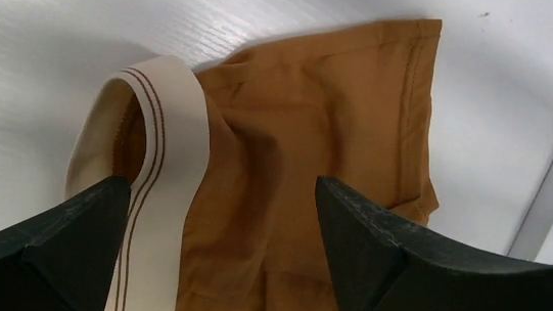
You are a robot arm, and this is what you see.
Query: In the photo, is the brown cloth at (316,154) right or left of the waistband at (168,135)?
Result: Right
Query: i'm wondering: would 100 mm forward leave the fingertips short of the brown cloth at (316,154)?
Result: No
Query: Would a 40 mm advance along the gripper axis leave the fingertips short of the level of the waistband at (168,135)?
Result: No
